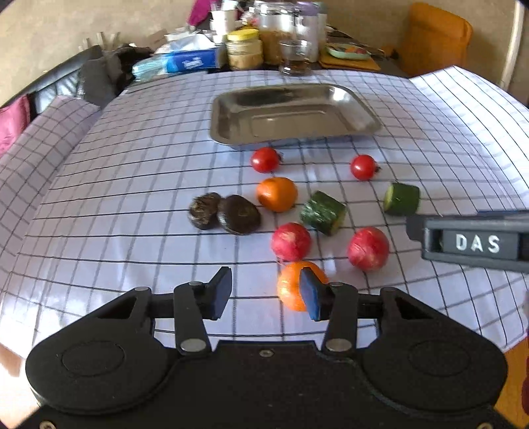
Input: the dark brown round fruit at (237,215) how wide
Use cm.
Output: 4.5 centimetres
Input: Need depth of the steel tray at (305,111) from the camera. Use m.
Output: 0.415 metres
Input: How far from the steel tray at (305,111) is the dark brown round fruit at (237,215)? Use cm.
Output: 27.7 centimetres
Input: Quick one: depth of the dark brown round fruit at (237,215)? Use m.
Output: 0.238 metres
